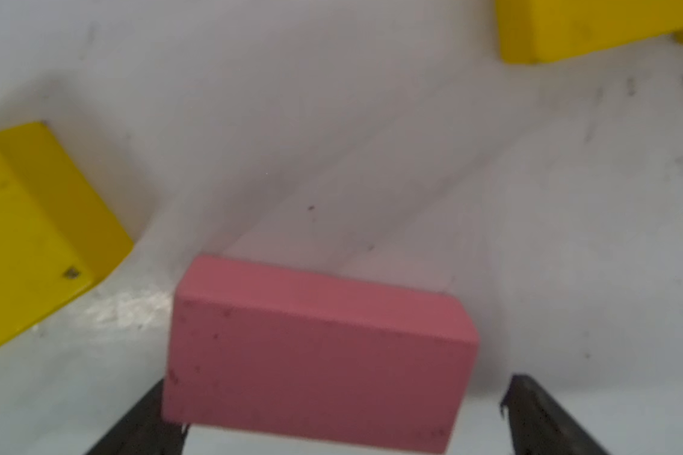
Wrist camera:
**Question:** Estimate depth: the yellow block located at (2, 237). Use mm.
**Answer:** 70 mm

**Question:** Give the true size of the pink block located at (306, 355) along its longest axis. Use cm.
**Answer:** 5.7 cm

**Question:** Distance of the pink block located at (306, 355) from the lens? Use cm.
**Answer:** 7.5 cm

